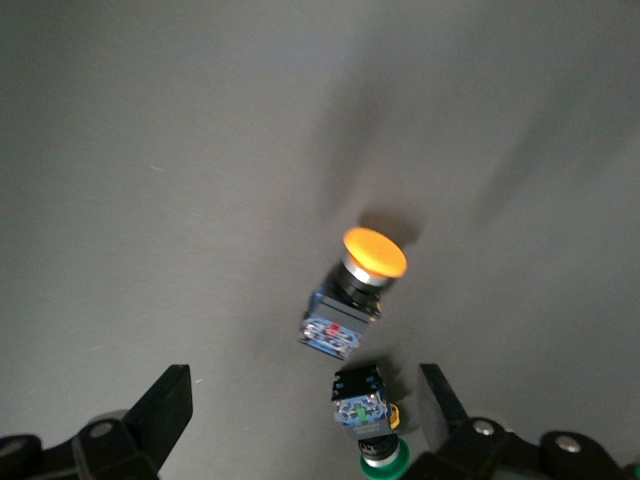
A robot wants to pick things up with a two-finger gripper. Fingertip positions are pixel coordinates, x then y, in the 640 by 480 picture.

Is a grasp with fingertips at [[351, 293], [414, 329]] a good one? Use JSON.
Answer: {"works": false, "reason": "finger_hits_object"}

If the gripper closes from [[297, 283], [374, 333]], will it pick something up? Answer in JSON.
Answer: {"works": true}

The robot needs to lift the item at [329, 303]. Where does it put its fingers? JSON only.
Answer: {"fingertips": [[308, 272], [390, 308]]}

